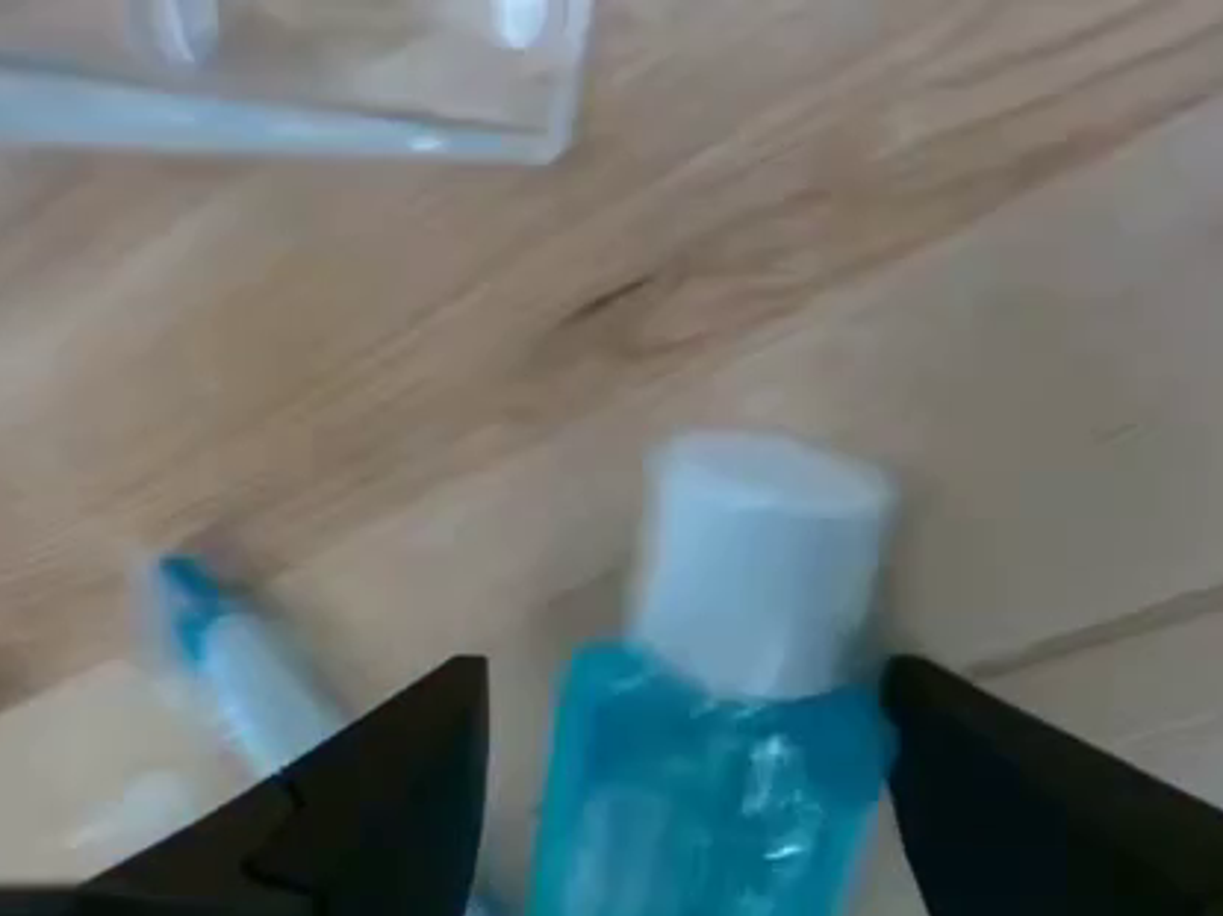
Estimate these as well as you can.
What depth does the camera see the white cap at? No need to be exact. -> About 0.10m
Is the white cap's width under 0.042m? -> Yes
